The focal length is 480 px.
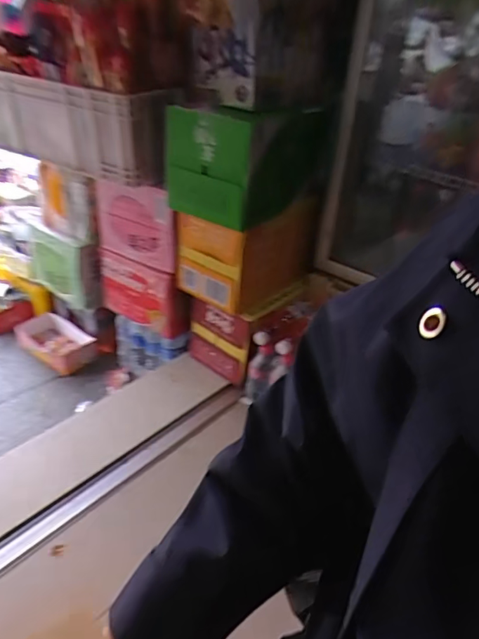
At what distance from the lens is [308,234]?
120.5cm

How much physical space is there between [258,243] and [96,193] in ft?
1.336

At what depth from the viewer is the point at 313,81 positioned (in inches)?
40.36

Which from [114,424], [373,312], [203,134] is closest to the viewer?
[373,312]

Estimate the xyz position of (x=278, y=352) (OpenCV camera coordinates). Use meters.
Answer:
(0.087, 0.075, 1.082)

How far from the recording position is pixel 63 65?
1019 millimetres

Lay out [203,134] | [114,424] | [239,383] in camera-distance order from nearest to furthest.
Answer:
1. [203,134]
2. [114,424]
3. [239,383]

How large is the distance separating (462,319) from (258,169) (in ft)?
2.785

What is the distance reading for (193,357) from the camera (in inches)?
50.03

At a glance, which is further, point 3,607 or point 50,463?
point 50,463

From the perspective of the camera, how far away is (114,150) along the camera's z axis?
102.6 cm

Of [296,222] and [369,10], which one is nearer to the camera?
[369,10]

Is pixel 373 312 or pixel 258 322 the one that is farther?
pixel 258 322

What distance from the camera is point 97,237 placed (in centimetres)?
121.7

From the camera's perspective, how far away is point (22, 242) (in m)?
1.465

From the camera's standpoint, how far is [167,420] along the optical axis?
43.81 inches

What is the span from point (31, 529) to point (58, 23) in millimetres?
978

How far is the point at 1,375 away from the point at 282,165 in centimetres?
97.8

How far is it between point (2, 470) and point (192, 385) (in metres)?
0.448

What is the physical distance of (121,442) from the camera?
104.7cm

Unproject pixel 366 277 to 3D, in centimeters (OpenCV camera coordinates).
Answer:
(30.9, -10.3, 117.4)

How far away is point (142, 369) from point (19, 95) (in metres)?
0.752

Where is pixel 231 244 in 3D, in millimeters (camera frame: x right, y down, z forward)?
(-17, -158, 1020)
